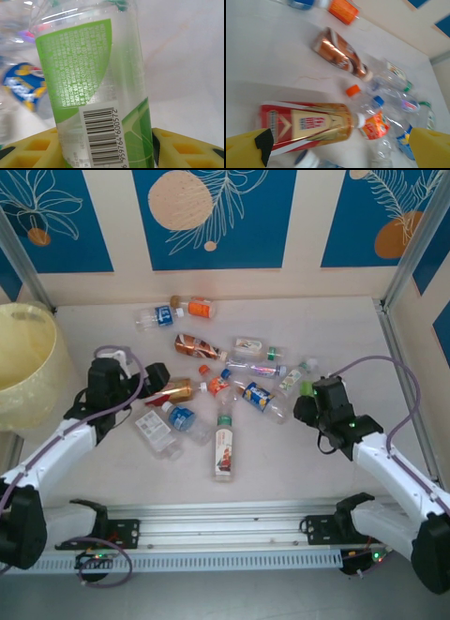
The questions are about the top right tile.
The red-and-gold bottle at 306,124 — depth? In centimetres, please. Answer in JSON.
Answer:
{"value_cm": 18}
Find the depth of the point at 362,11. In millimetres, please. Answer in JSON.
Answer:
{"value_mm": 483}
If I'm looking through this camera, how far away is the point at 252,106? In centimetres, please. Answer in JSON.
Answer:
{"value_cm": 21}
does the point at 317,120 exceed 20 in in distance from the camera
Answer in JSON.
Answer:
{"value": false}
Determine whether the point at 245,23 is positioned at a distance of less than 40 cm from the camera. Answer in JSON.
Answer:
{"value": true}
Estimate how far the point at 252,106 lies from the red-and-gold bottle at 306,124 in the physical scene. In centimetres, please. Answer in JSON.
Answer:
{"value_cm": 10}
